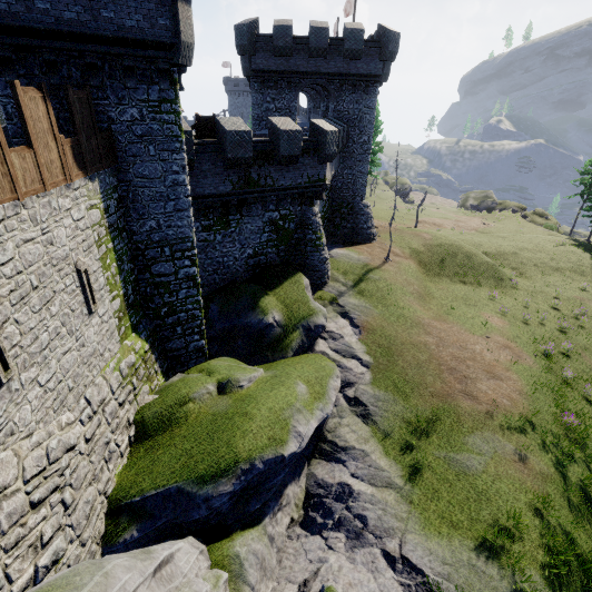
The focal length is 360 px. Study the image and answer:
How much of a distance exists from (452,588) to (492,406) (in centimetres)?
794

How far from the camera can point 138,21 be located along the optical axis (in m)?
10.2

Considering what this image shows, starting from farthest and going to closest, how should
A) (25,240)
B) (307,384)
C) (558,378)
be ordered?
(558,378), (307,384), (25,240)

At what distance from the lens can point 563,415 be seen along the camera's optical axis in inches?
635

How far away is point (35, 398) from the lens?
26.4ft

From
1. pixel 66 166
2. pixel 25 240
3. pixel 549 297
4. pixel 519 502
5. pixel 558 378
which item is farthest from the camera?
pixel 549 297

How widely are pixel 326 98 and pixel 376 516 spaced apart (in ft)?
115

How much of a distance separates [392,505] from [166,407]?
8.51 metres

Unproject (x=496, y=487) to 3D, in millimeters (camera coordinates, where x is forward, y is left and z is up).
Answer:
(12178, -6862, -6552)

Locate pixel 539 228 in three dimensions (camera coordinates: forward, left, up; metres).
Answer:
(50.45, -34.61, 9.63)

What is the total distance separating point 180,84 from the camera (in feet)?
39.5

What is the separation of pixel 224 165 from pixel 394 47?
17.5 m

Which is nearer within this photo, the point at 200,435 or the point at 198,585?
the point at 198,585

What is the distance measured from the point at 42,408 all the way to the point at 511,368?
19.6 metres

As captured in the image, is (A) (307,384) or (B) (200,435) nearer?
(B) (200,435)

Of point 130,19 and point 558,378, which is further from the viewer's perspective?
point 558,378

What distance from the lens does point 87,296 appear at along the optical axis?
10.0m

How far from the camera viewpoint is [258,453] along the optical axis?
11.0 metres

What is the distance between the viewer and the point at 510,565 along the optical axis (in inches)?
391

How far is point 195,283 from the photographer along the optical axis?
49.7 feet

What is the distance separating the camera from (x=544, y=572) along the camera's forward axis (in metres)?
10.0

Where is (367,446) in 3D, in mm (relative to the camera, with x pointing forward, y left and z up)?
(14753, -2963, -6225)

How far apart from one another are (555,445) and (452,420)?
403 centimetres
